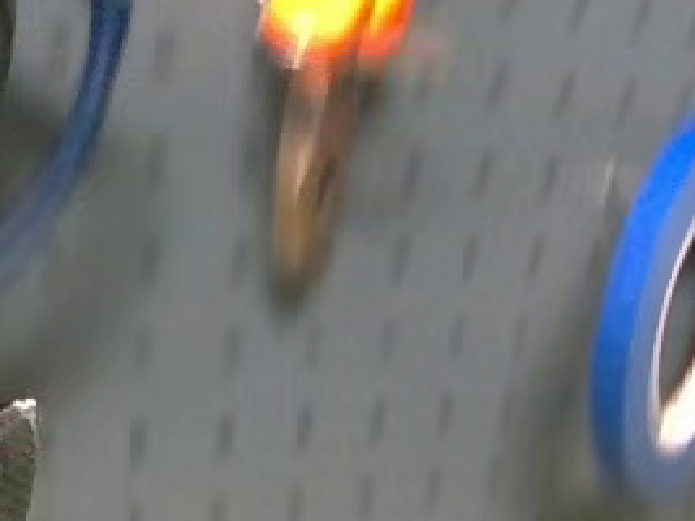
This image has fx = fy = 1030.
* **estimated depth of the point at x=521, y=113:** 30.7 centimetres.
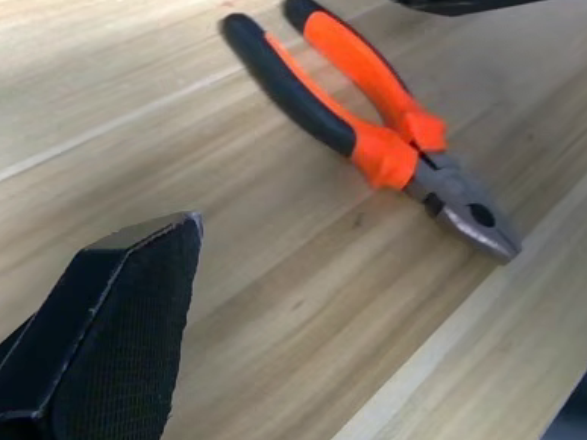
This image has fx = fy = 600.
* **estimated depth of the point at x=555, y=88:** 31.3 centimetres.
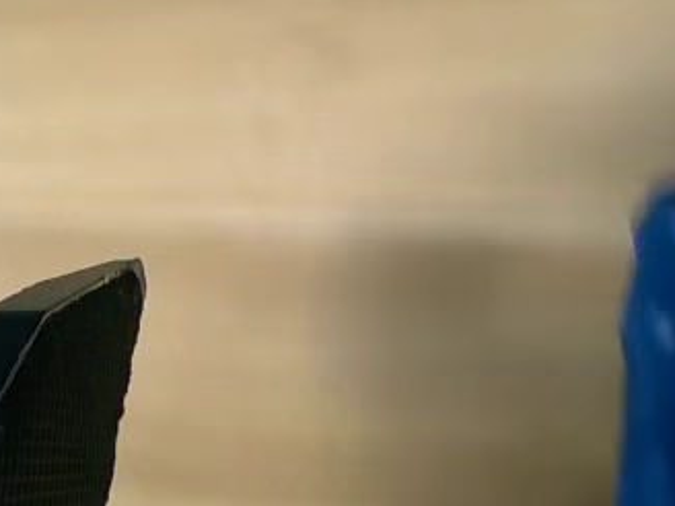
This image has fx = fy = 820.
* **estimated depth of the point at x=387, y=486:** 14.9 centimetres.
